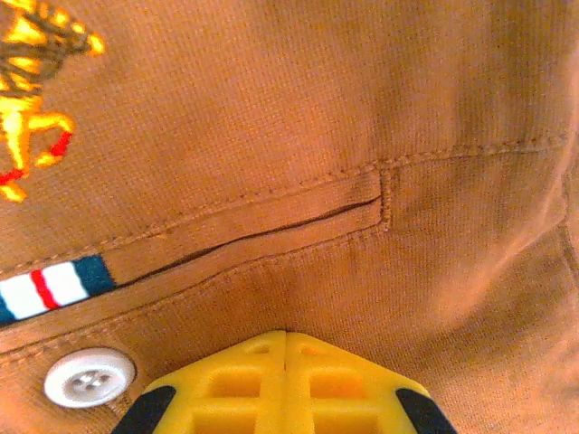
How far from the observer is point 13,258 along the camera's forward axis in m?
0.061

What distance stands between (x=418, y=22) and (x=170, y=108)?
0.047 meters

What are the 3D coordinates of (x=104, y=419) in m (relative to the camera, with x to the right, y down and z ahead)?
(-0.041, 0.046, 0.080)

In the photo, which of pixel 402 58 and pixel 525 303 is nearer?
pixel 402 58

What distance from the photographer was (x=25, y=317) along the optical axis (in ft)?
0.218

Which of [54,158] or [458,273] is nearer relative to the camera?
[54,158]

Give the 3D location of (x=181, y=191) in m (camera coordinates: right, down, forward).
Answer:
(-0.019, -0.005, 0.066)

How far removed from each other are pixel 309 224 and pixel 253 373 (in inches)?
1.28

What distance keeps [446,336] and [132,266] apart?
80 millimetres

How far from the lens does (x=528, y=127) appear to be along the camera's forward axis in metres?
0.075

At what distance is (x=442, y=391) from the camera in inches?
3.76

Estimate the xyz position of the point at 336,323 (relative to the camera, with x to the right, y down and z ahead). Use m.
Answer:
(0.013, 0.025, 0.085)

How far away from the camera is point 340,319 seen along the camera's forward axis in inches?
3.32

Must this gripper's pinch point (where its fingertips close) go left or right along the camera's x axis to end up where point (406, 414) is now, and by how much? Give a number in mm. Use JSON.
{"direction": "right", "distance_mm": 19}

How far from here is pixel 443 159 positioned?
0.075 meters

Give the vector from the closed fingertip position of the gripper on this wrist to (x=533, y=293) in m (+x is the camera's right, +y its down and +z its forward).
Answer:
(0.069, -0.014, 0.004)

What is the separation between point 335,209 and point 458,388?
0.064 meters

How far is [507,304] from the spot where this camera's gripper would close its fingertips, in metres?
0.062

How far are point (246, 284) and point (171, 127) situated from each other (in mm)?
35

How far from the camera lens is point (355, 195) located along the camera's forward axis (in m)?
0.075

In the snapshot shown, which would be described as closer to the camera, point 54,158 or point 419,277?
point 54,158

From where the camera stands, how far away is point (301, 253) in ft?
0.252

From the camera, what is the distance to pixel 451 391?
96mm

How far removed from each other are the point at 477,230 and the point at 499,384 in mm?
49
